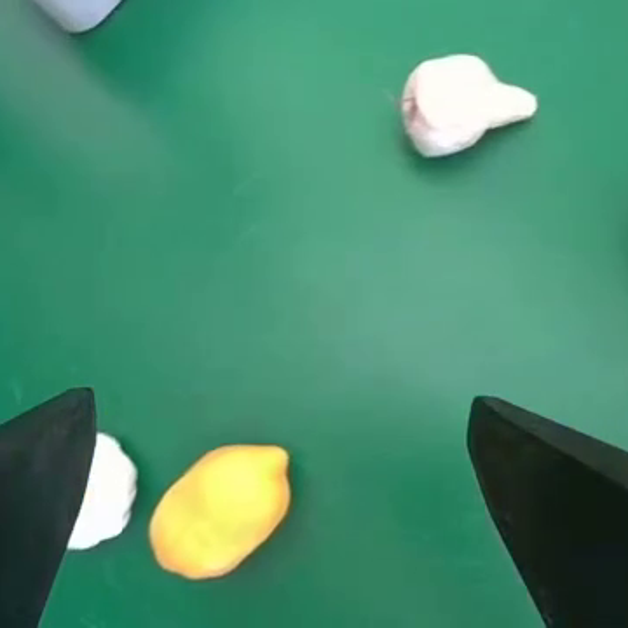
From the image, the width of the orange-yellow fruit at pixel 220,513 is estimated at 1.8 in.
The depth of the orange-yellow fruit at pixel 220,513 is 9.9 in.
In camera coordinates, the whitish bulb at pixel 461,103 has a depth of 10.2 in.
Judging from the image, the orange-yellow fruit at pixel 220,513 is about 3.0 in long.
